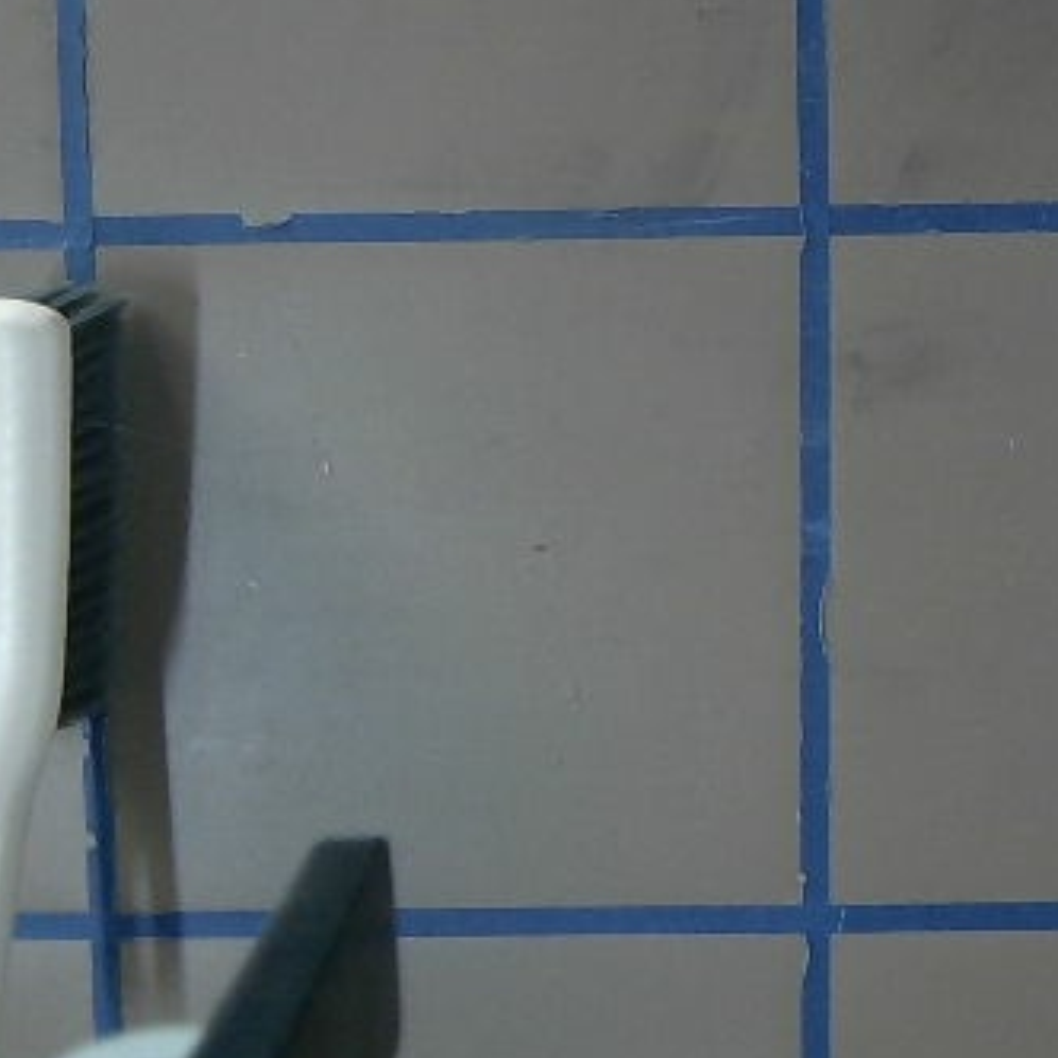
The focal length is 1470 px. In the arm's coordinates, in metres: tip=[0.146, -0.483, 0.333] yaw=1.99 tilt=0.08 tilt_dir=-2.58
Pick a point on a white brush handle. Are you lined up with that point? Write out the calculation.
White brush handle: pixel (1, 600)
Where the gripper would land: (780, 495)
Error right in the picture ≈ -0.236 m
Error up in the picture ≈ -0.021 m
Picture right, in the arm's axes = (cos(yaw), sin(yaw)) = (cos(1.99), sin(1.99)) = (-0.407, 0.913)
Picture up, in the arm's axes = (-sin(yaw), cos(yaw)) = (-0.913, -0.407)
Move = error right × picture right + error up × picture up = -0.236 × (-0.407, 0.913) + (-0.021) × (-0.913, -0.407) = (0.115, -0.207) m
Goal = tip + move = (0.146, -0.483) + (0.115, -0.207) = (0.261, -0.690) m
Length of the move = √(0.115² + (-0.207)²) = 0.237 m
Lined up (within 0.02 m)? 0.237 ≥ 0.02, so no
